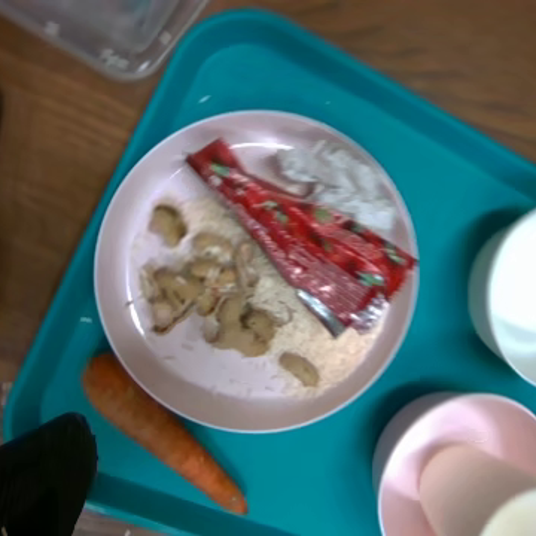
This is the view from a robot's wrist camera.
To push the orange carrot off the farther of the photo's left and right edges, which side of it do I poke, left or right?
Left
To crop the orange carrot out of this picture while leaving the red wrapper in, which edge, right or left, should the crop come from?
Left
Which of the orange carrot or the red wrapper has the larger y coordinate if y increases downward in the image?
The orange carrot
